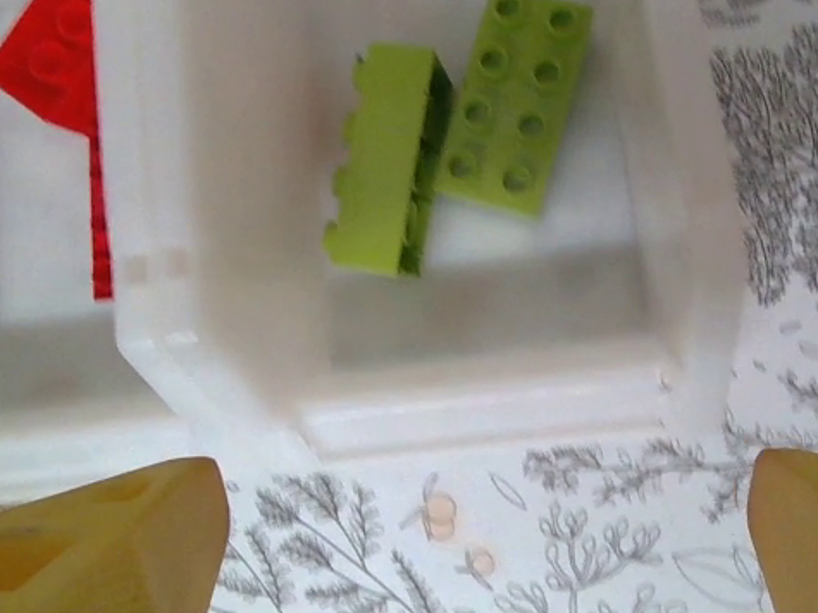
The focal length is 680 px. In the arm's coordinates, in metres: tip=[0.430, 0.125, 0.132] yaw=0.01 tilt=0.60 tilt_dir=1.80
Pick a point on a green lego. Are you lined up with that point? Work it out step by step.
Green lego: at (396, 128)
Spot straight below the gripper: (531, 419)
Offset right in the image: about -0.034 m
Offset up in the image: about 0.076 m
Image right, in the arm's axes = (cos(yaw), sin(yaw)) = (cos(0.01), sin(0.01)) = (1.000, 0.010)
Image up, in the arm's axes = (-sin(yaw), cos(yaw)) = (-0.010, 1.000)
Move = offset right * image right + offset up * image up = -0.034 * (1.000, 0.010) + 0.076 * (-0.010, 1.000) = (-0.035, 0.076) m
Goal = tip + move = (0.430, 0.125) + (-0.035, 0.076) = (0.395, 0.201) m
Length of the move = sqrt((-0.035)^2 + 0.076^2) = 0.084 m
Lined up (within 0.02 m)? 0.084 >= 0.02, so no
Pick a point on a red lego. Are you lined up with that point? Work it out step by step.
Red lego: at (40, 68)
Spot straight below the gripper: (531, 419)
Offset right in the image: about -0.153 m
Offset up in the image: about 0.108 m
Image right, in the arm's axes = (cos(yaw), sin(yaw)) = (cos(0.01), sin(0.01)) = (1.000, 0.010)
Image up, in the arm's axes = (-sin(yaw), cos(yaw)) = (-0.010, 1.000)
Move = offset right * image right + offset up * image up = -0.153 * (1.000, 0.010) + 0.108 * (-0.010, 1.000) = (-0.154, 0.106) m
Goal = tip + move = (0.430, 0.125) + (-0.154, 0.106) = (0.276, 0.231) m
Length of the move = sqrt((-0.154)^2 + 0.106^2) = 0.187 m
Lined up (within 0.02 m)? 0.187 >= 0.02, so no
